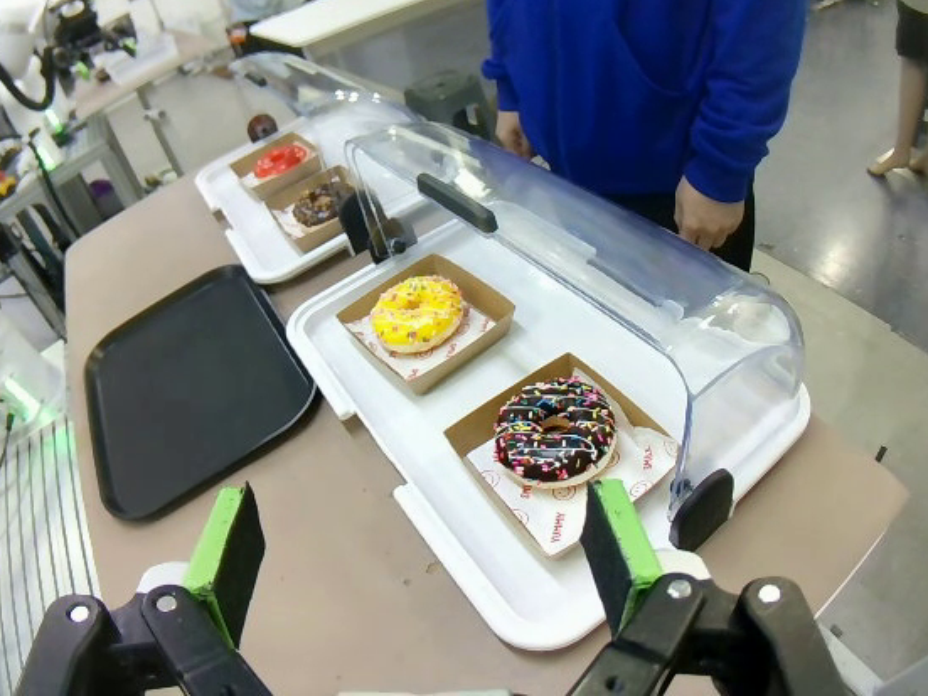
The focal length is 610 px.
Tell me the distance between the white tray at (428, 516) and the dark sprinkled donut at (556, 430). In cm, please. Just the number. 11.5
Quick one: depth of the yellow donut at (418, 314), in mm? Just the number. 583
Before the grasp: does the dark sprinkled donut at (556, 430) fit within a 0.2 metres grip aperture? yes
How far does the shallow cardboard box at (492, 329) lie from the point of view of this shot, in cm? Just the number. 55.3
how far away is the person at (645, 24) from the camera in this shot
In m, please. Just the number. 0.585
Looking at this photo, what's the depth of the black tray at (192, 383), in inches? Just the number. 25.3
